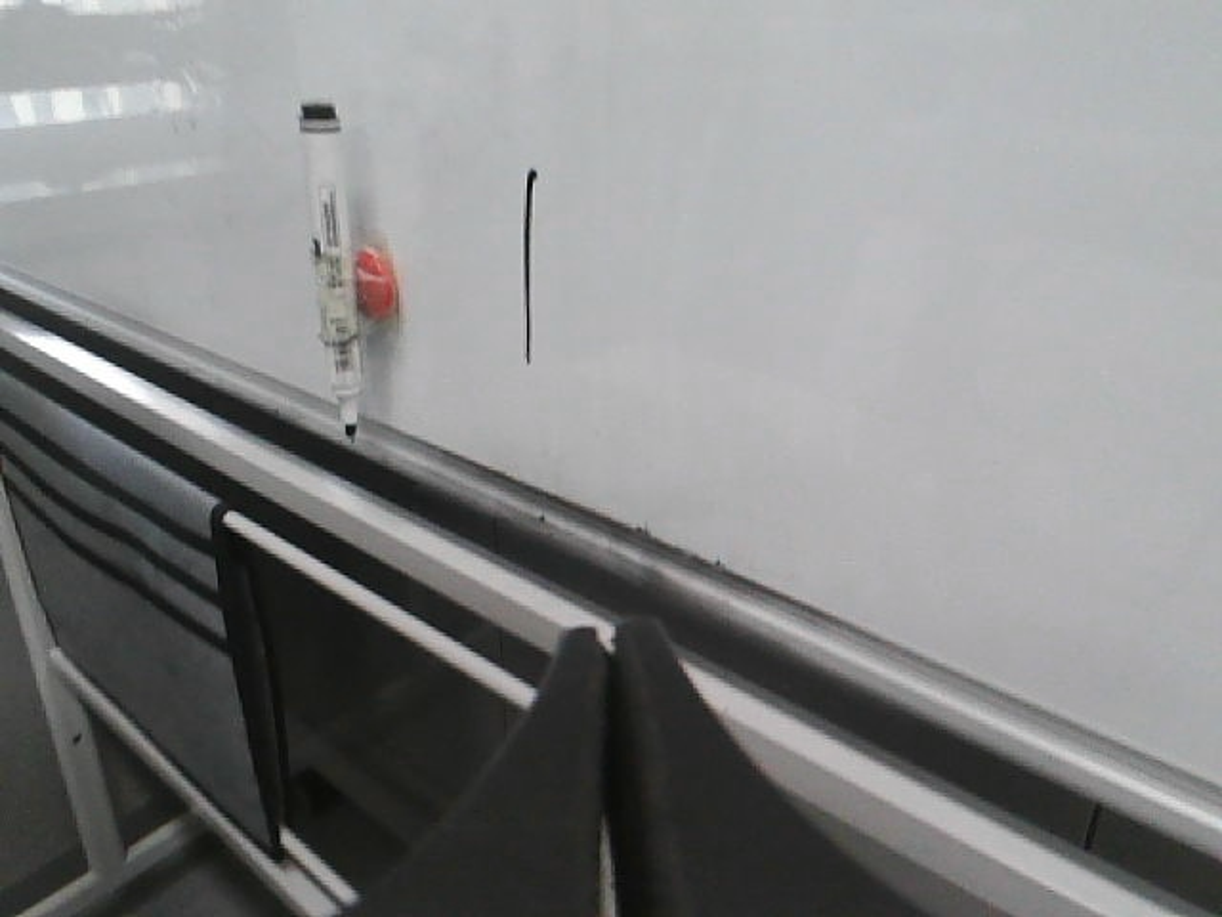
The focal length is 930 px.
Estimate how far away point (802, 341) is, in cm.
27.1
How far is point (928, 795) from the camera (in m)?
0.30
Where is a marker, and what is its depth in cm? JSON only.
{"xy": [319, 123], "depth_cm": 35.1}
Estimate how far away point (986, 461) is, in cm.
24.7
